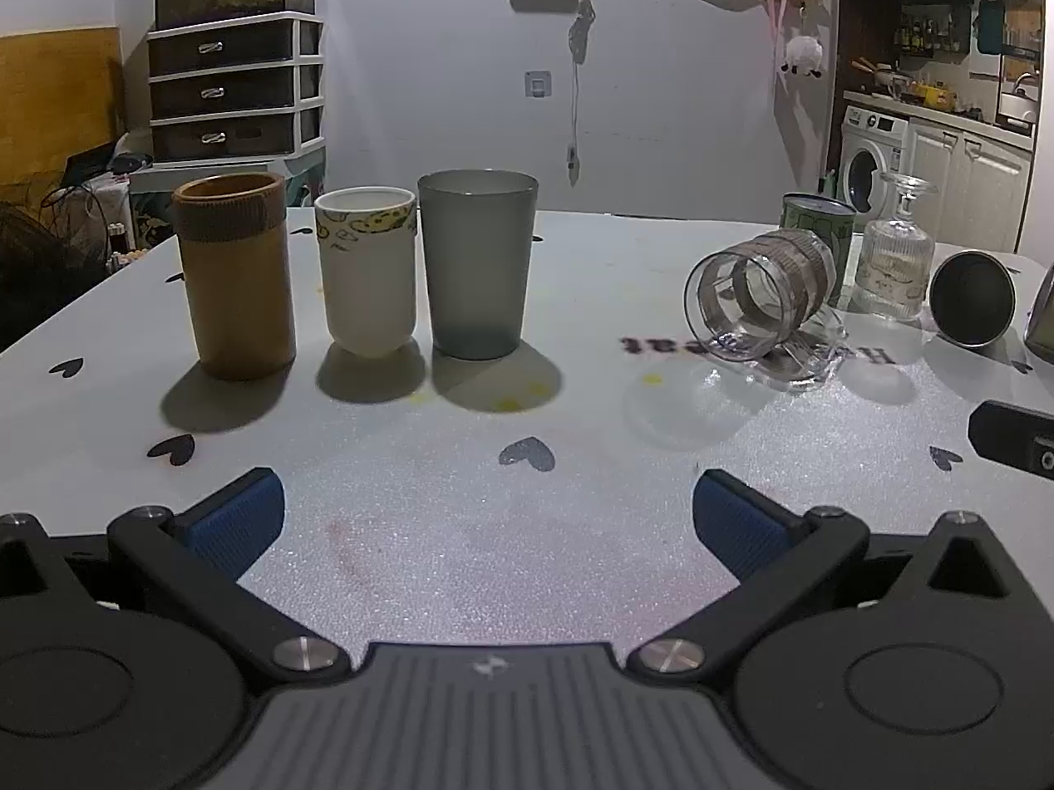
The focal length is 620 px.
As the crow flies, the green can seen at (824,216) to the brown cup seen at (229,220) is 45.6 centimetres.
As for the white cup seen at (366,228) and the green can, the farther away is the green can.
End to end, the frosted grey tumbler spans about 12.3 centimetres.
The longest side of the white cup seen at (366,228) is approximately 11.1 centimetres.
